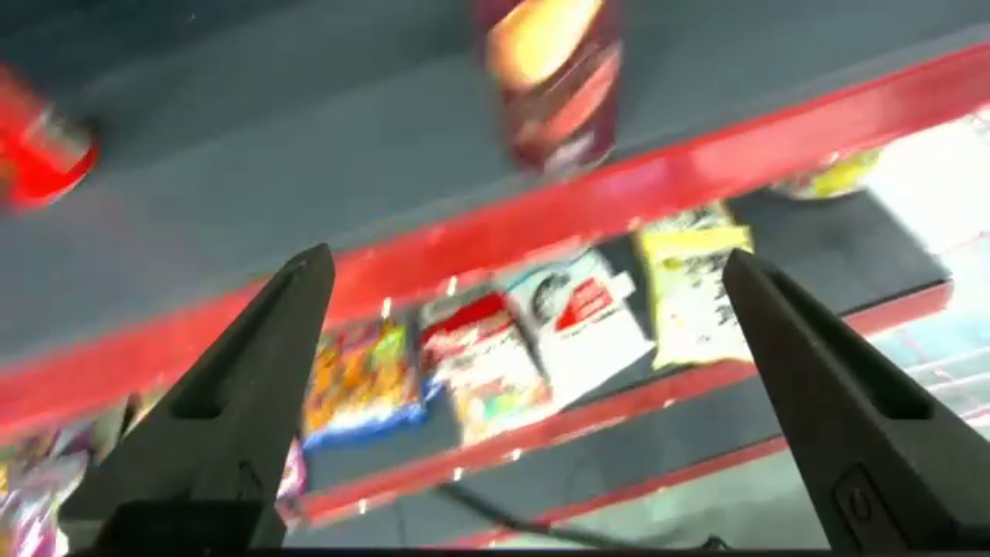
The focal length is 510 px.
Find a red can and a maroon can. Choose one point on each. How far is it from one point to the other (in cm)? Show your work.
Red can: at (47, 146), depth ≈ 34.4 cm
Maroon can: at (551, 37), depth ≈ 20.5 cm
Gap in the image plane ≈ 32.9 cm
Depth gap = 34.4 - 20.5 = 13.9 cm
Total distance = √(gap in the image plane² + depth gap²) = √(32.9² + 13.9²) = 35.7 cm
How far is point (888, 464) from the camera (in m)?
0.073
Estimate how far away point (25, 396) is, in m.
0.295
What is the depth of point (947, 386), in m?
1.032
